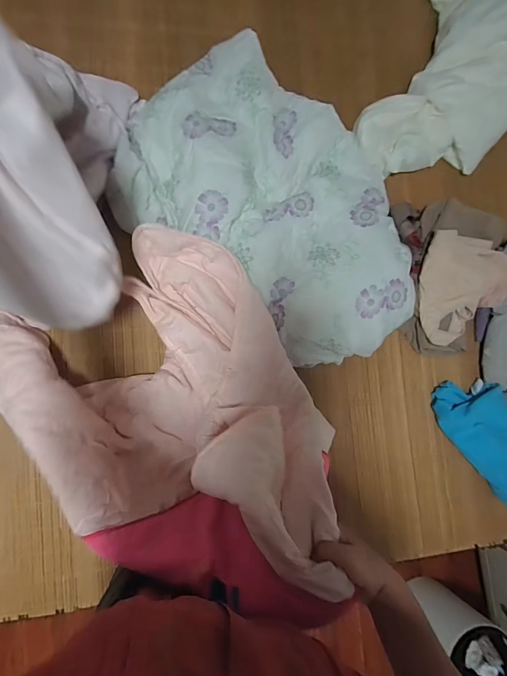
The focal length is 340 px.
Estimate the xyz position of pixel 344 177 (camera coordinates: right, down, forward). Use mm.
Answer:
(197, -352, 794)

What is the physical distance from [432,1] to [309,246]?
29.25 inches

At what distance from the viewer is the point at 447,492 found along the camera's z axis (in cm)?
83.6

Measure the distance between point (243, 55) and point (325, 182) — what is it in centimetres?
32.1

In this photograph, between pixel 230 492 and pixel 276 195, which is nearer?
pixel 230 492

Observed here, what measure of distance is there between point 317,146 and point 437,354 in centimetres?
54.0

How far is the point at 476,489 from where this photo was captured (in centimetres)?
85.5

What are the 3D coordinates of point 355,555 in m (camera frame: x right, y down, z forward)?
(0.124, 0.267, 0.418)

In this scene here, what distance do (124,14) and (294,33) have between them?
15.30 inches

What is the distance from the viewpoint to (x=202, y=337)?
0.665 m

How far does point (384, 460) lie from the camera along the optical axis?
2.653 ft

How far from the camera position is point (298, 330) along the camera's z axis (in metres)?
0.749

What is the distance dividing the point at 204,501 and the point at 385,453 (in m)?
0.446

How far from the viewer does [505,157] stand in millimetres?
944

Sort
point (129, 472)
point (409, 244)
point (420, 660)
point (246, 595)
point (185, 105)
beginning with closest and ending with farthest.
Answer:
point (420, 660), point (246, 595), point (129, 472), point (185, 105), point (409, 244)

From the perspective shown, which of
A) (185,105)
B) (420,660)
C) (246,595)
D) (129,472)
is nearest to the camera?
(420,660)

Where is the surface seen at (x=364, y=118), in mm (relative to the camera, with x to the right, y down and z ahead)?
(258, -516, 860)

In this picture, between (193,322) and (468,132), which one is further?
(468,132)

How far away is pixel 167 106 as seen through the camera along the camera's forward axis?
0.712m

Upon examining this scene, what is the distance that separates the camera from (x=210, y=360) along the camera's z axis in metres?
0.675

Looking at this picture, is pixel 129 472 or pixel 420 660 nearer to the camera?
pixel 420 660

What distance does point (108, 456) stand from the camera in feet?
2.032

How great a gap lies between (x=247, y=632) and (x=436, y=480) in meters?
0.691
